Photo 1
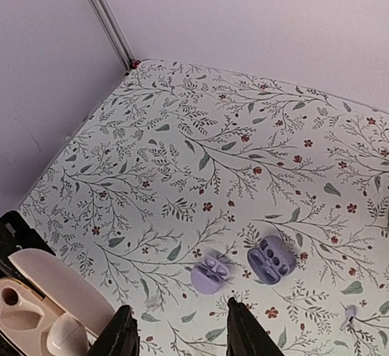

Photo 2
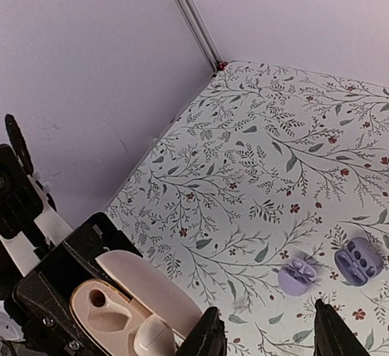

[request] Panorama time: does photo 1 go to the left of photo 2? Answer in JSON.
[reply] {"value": "no"}
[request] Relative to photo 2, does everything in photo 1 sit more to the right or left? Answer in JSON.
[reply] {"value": "left"}
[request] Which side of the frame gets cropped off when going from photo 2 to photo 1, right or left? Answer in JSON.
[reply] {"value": "left"}
